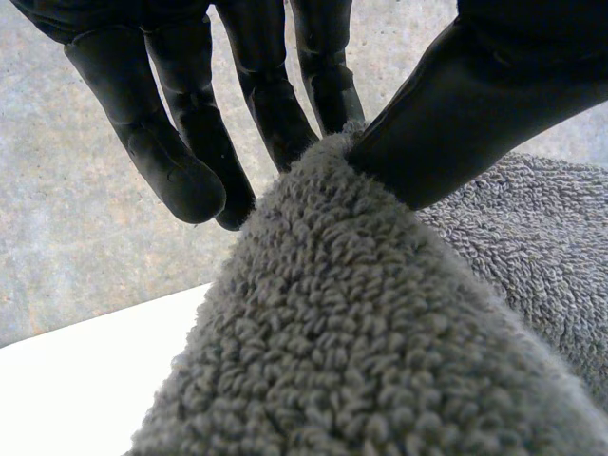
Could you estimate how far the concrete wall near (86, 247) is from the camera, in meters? 0.569 m
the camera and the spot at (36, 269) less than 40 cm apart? no
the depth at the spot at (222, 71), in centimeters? 57.9 cm
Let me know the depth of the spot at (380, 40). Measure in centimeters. 64.4 cm
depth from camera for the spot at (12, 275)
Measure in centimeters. 54.7 cm
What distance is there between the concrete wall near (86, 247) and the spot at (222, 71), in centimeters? 34.3 cm
